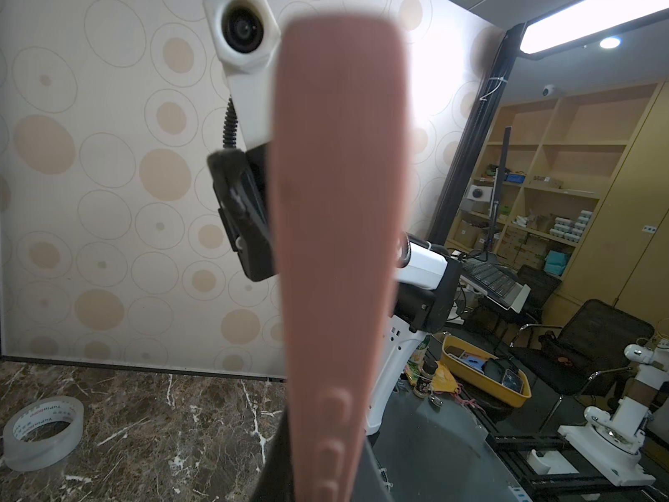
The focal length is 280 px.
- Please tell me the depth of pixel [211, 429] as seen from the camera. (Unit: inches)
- ~22.2 inches
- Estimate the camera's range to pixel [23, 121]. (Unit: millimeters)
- ~505 millimeters
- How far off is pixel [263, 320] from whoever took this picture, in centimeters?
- ~76.7 centimeters
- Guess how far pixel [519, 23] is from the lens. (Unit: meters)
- ~0.699 meters
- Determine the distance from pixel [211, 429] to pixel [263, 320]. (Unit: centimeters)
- ~26.8 centimeters
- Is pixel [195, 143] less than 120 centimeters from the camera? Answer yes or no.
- Yes
